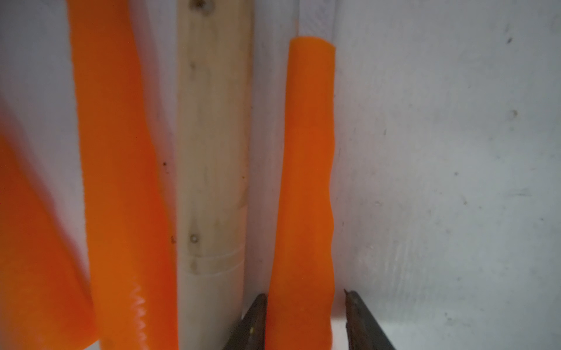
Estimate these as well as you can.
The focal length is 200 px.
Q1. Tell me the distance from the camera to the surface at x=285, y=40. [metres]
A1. 0.070 meters

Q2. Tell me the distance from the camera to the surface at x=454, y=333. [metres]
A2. 0.100 meters

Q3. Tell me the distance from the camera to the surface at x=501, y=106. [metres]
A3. 0.077 meters

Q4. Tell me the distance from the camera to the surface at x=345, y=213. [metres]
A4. 0.085 meters

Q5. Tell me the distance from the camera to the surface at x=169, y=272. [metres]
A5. 0.076 meters

